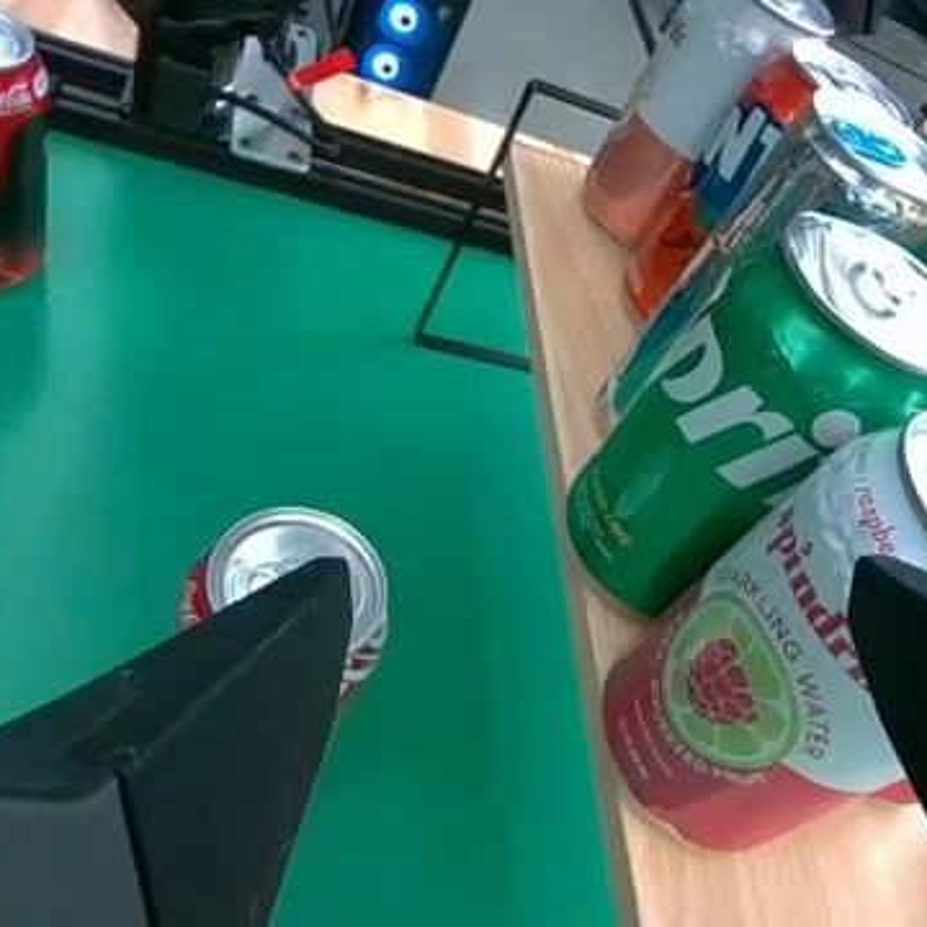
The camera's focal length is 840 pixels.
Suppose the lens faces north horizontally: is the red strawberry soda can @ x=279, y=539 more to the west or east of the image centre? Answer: West
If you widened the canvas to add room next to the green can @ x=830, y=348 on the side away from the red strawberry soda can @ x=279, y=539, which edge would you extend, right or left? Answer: Right
